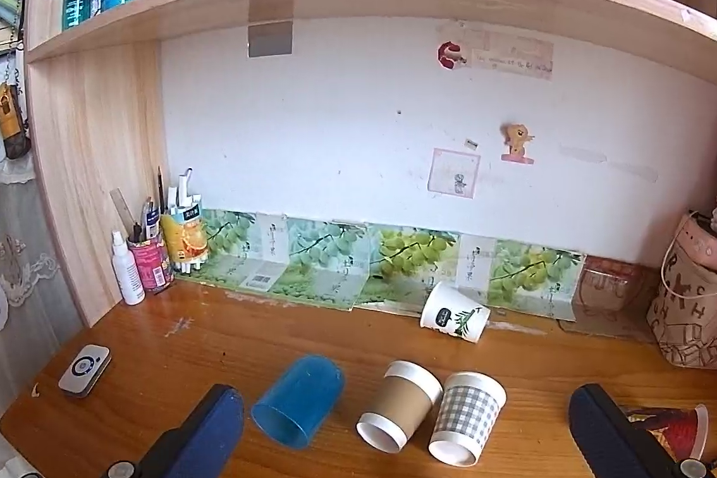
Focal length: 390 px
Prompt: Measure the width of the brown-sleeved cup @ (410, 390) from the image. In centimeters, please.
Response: 5.5 cm.

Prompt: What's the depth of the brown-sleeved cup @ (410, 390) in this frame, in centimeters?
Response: 38.8 cm.

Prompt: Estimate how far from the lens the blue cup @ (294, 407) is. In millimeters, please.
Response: 364 mm.

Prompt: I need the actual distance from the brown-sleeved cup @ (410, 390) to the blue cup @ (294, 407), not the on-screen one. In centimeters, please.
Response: 11.9 cm.

